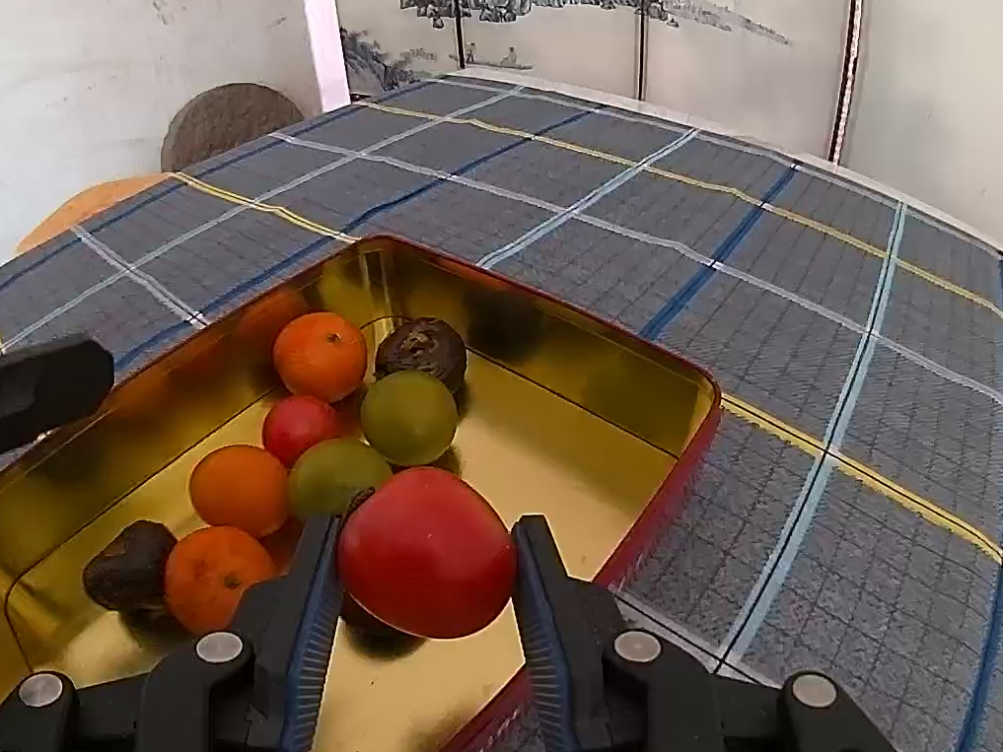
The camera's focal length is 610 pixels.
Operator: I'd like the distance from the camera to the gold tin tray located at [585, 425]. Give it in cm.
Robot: ~24.0cm
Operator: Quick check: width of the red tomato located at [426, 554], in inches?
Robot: ~1.3in
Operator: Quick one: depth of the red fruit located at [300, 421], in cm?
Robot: ~22.1cm
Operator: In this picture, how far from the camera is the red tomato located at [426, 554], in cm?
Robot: ~10.2cm
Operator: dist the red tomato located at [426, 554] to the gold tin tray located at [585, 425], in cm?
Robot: ~15.3cm
